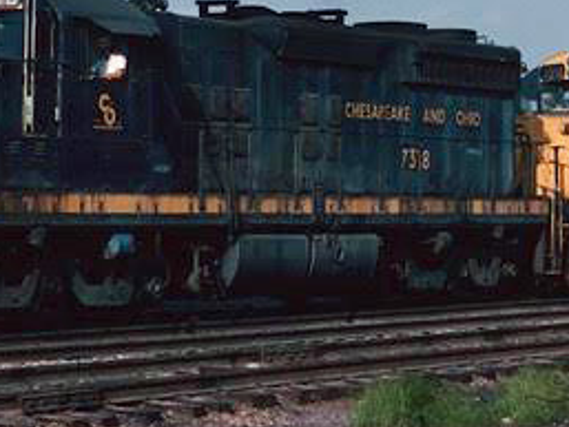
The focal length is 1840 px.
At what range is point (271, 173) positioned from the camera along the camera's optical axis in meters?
25.3

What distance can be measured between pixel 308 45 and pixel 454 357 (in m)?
7.66

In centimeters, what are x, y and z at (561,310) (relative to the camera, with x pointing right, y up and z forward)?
(395, -140, 2624)

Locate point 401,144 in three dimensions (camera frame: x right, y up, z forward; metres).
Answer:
(1.75, 1.02, 27.49)

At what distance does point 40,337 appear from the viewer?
67.6 feet

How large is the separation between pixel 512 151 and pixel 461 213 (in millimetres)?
2404

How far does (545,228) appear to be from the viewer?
2992 cm

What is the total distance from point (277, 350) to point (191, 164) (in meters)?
5.20

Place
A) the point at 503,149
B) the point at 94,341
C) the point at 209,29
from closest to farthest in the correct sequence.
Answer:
the point at 94,341
the point at 209,29
the point at 503,149

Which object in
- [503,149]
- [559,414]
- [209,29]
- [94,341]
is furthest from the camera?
[503,149]

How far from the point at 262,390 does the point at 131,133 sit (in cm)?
779

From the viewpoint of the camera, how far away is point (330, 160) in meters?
26.3

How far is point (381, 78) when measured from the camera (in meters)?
27.2

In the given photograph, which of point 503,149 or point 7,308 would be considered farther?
point 503,149

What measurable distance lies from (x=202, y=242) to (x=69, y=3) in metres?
3.85

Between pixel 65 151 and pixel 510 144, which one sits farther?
pixel 510 144

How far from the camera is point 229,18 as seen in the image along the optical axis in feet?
84.1

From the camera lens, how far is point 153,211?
910 inches

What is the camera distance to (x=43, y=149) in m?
21.8

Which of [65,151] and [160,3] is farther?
[160,3]

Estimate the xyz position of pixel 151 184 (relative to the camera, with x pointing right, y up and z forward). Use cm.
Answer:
(-166, 37, 2330)

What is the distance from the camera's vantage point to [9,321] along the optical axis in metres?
22.8

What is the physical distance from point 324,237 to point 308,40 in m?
2.76
